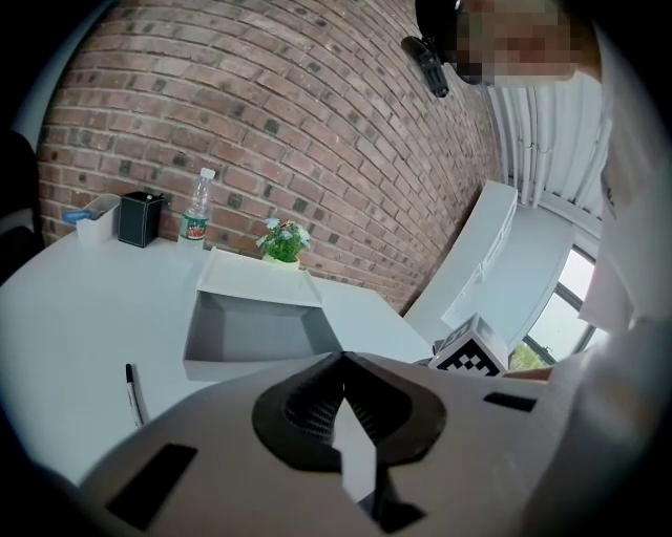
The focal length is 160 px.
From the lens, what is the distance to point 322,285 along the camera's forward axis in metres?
0.609

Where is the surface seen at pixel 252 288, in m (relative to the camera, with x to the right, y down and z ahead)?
(-0.157, 0.032, 0.266)

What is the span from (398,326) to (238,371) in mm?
586

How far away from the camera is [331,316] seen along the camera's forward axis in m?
0.452

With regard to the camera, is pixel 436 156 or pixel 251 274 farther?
pixel 436 156

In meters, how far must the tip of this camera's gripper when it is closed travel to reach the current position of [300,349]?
0.215

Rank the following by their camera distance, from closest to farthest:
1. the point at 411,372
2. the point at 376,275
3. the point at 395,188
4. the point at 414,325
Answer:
the point at 411,372 → the point at 395,188 → the point at 376,275 → the point at 414,325

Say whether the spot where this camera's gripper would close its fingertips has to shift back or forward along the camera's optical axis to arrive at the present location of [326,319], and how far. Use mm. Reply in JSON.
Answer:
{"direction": "forward", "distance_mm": 208}

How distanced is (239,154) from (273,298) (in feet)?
1.322

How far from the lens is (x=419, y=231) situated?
0.871 metres

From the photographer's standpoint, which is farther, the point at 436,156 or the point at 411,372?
the point at 436,156

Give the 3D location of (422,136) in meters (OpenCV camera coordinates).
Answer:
(0.382, -0.617, 0.545)

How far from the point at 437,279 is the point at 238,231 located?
4.199 feet

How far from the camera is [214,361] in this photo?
17.4 centimetres

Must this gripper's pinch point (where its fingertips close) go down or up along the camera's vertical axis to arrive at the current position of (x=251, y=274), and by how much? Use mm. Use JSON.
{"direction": "up", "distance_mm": 47}

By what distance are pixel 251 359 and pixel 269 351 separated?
35 mm

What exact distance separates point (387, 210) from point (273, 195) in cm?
49.0

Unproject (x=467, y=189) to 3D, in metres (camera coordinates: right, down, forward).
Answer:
(0.964, -0.616, 0.916)

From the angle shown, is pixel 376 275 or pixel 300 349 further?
pixel 376 275

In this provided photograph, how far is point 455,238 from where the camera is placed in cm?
116.5

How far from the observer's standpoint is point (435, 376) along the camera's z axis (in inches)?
2.43

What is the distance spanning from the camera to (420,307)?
115.9 centimetres

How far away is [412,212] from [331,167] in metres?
0.502

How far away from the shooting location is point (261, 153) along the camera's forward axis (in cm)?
36.0

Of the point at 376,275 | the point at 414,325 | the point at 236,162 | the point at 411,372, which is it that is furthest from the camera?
the point at 414,325

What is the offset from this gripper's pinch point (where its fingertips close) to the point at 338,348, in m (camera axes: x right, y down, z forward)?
(-0.009, 0.088, 0.161)

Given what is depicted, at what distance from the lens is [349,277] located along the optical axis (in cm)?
78.6
